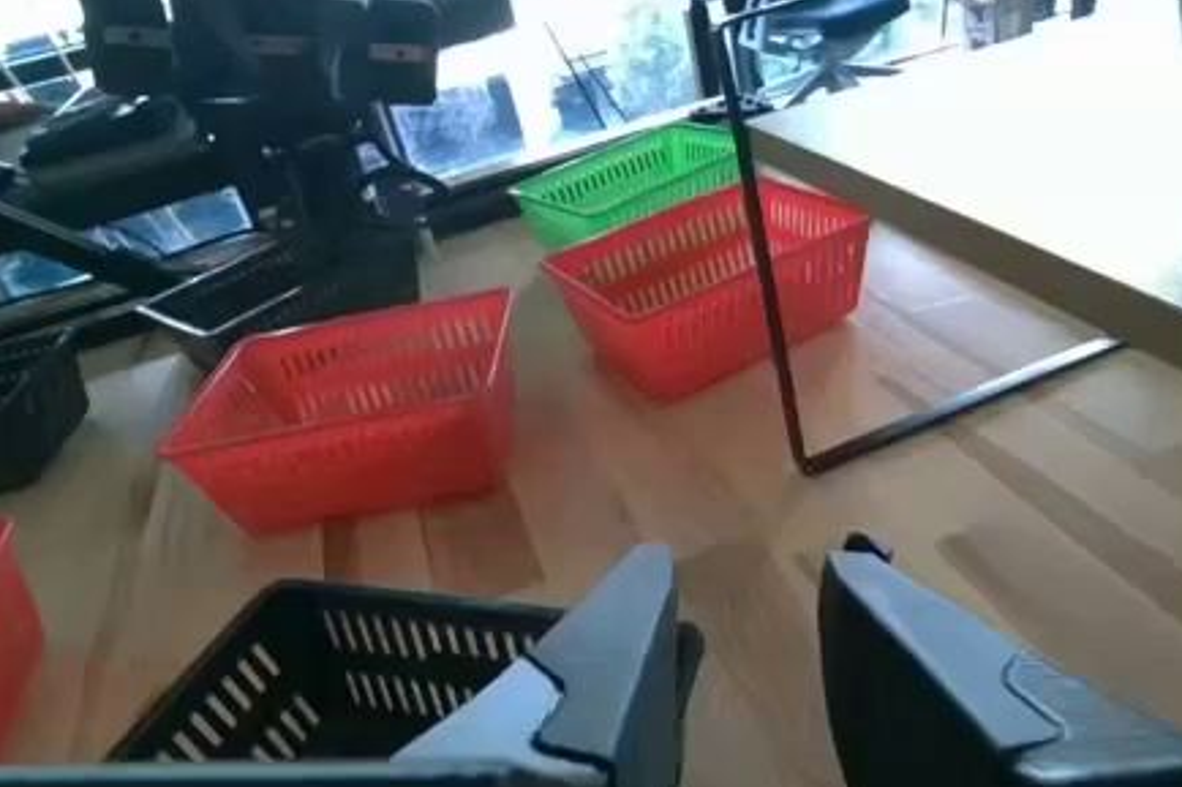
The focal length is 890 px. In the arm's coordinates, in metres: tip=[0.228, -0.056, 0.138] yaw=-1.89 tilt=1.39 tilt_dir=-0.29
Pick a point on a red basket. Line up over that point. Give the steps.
Red basket: pixel (344, 423)
Where the gripper would land: below the image
Offset right in the image ≈ -0.172 m
Offset up in the image ≈ 0.247 m
Image right, in the arm's axes = (cos(yaw), sin(yaw)) = (cos(-1.89), sin(-1.89)) = (-0.314, -0.949)
Image up, in the arm's axes = (-sin(yaw), cos(yaw)) = (0.949, -0.314)
Move = offset right * image right + offset up * image up = -0.172 * (-0.314, -0.949) + 0.247 * (0.949, -0.314) = (0.288, 0.086) m
Goal = tip + move = (0.228, -0.056) + (0.288, 0.086) = (0.516, 0.030) m
Distance to move = sqrt(0.288^2 + 0.086^2) = 0.301 m
Lined up to begin with (within 0.02 m)? 0.301 >= 0.02, so no
